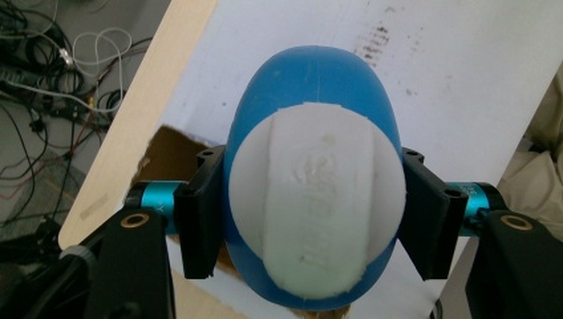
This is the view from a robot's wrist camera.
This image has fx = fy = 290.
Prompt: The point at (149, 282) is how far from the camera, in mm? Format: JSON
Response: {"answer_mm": 53}

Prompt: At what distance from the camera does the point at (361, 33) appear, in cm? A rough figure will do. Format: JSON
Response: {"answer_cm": 44}

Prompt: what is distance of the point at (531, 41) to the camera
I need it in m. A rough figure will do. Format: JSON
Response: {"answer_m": 0.40}

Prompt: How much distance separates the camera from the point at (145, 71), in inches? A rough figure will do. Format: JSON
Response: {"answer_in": 20}

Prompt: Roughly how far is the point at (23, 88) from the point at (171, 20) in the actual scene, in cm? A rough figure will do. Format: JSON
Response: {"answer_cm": 124}

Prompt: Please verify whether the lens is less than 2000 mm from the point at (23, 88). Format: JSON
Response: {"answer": true}

